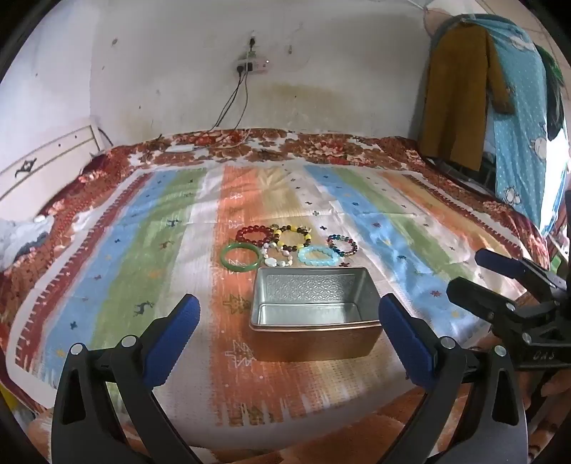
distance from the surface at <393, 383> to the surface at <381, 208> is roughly 0.495m
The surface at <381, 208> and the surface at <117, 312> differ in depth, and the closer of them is the surface at <117, 312>.
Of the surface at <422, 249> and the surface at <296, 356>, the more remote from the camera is the surface at <422, 249>.
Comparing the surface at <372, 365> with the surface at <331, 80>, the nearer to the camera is the surface at <372, 365>.
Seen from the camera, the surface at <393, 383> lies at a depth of 0.194m.
